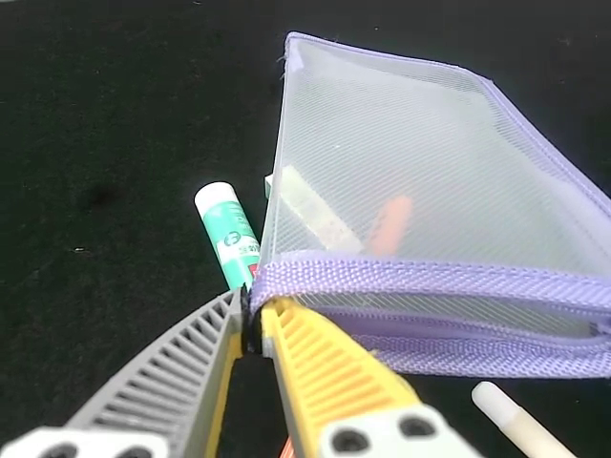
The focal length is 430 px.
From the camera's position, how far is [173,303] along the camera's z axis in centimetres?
19.6

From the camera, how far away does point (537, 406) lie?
17.8cm

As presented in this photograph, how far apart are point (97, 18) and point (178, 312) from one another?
23.9 cm

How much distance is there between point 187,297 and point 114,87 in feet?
0.51

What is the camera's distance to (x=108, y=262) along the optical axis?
20.6cm

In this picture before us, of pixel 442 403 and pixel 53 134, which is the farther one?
pixel 53 134

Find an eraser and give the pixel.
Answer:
[310,205]

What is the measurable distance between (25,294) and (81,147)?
0.09 meters

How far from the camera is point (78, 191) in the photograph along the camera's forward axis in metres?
0.23

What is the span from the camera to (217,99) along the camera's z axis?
271mm

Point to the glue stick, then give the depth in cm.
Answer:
(227, 234), 19.1 cm

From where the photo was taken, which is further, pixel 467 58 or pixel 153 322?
pixel 467 58

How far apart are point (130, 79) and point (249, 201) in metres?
0.12

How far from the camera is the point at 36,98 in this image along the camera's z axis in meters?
0.27

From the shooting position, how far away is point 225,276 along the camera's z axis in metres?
0.19

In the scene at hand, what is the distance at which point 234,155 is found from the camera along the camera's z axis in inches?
9.71

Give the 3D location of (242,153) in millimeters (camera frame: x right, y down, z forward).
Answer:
(-30, -40, 248)

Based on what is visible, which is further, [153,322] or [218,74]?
[218,74]

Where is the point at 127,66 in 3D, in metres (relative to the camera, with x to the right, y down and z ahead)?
(-0.110, -0.103, 0.285)
